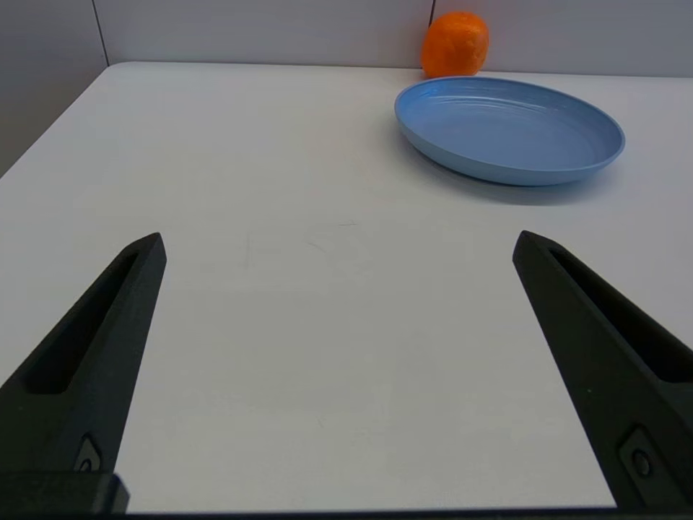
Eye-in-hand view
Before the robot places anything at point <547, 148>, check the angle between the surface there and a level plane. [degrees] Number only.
1
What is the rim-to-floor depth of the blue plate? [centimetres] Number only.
2.3
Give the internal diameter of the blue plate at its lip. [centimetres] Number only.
19.0
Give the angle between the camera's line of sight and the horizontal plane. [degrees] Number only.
40
